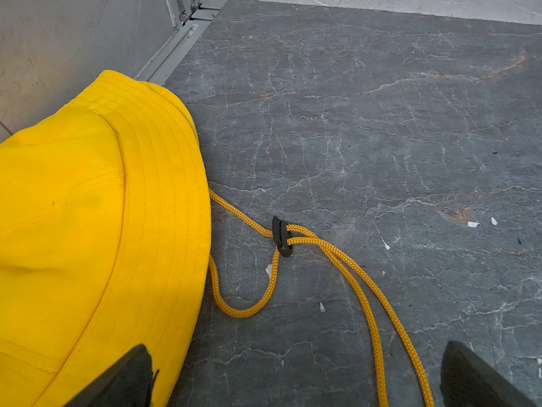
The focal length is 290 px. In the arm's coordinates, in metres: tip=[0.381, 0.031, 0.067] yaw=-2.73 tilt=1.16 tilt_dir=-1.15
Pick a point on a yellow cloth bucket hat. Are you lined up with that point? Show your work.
Yellow cloth bucket hat: at (50, 243)
Where the gripper would land, going straight down: (299, 391)
Offset right in the image ≈ -0.134 m
Offset up in the image ≈ 0.062 m
Image right, in the arm's axes = (cos(yaw), sin(yaw)) = (cos(-2.73), sin(-2.73)) = (-0.916, -0.400)
Image up, in the arm's axes = (-sin(yaw), cos(yaw)) = (0.400, -0.916)
Move = offset right × image right + offset up × image up = -0.134 × (-0.916, -0.400) + 0.062 × (0.400, -0.916) = (0.148, -0.003) m
Goal = tip + move = (0.381, 0.031) + (0.148, -0.003) = (0.529, 0.028) m
Length of the move = √(0.148² + (-0.003)²) = 0.148 m
Lined up (within 0.02 m)? 0.148 ≥ 0.02, so no
